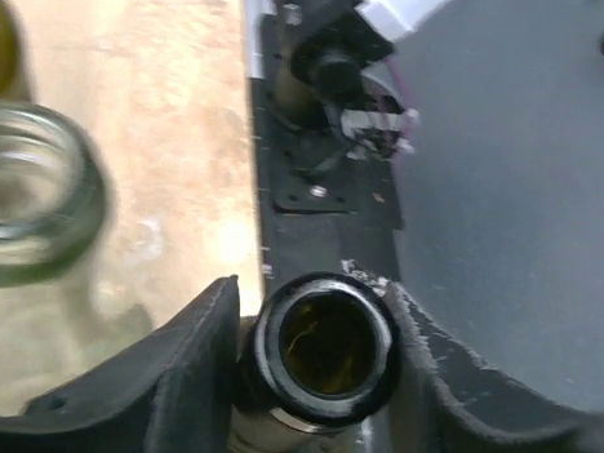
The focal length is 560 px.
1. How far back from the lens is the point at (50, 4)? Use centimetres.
45.8cm
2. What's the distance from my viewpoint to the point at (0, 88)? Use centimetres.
22.6cm
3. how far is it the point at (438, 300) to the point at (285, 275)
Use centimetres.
12.9cm
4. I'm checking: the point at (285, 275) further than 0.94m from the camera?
No
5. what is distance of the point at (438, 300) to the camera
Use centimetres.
45.1cm
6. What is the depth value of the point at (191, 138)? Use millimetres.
449mm
